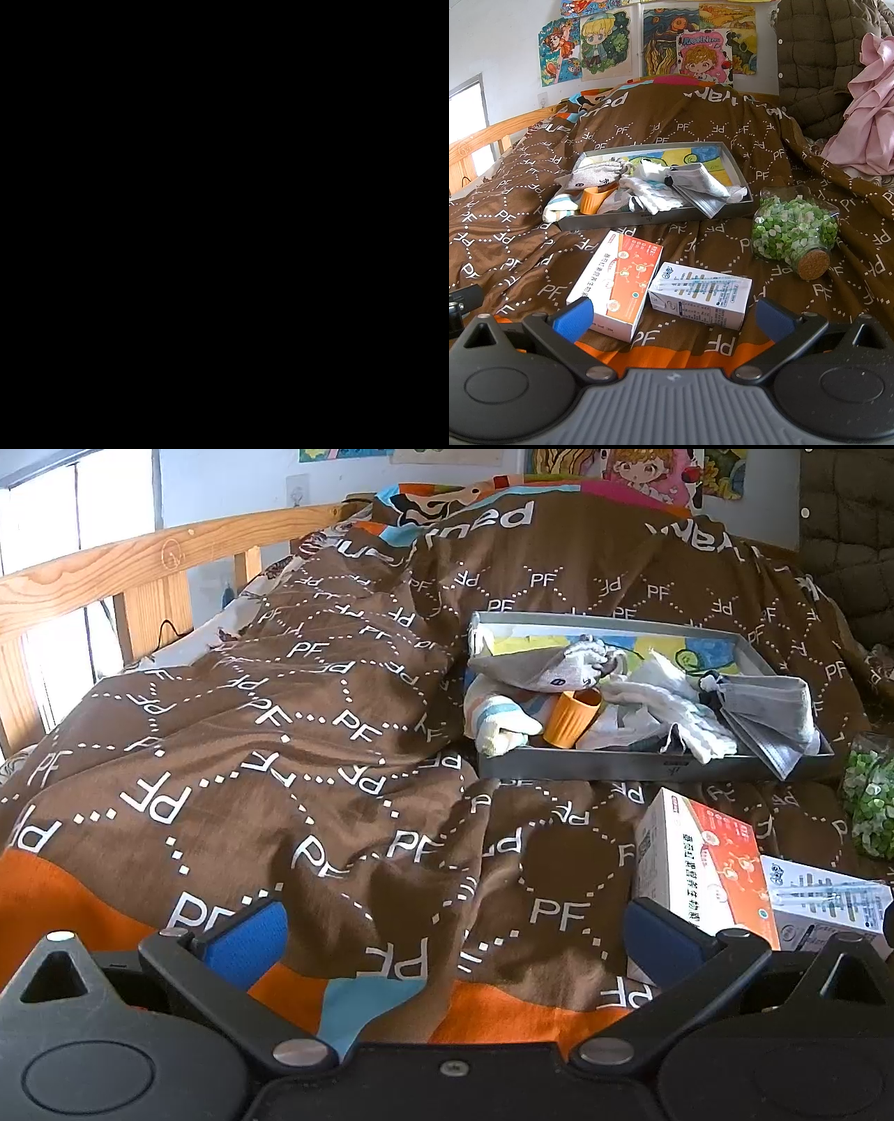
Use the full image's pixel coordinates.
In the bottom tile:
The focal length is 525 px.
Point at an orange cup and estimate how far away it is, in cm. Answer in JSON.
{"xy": [571, 717], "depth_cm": 39.5}
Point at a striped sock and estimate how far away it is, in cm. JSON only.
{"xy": [499, 721], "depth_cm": 36.9}
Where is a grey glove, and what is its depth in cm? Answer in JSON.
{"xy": [547, 673], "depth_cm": 37.4}
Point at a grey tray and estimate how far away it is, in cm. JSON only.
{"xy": [590, 767], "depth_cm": 41.5}
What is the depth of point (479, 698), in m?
0.41
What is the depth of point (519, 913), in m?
0.28
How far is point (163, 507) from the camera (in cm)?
120.2
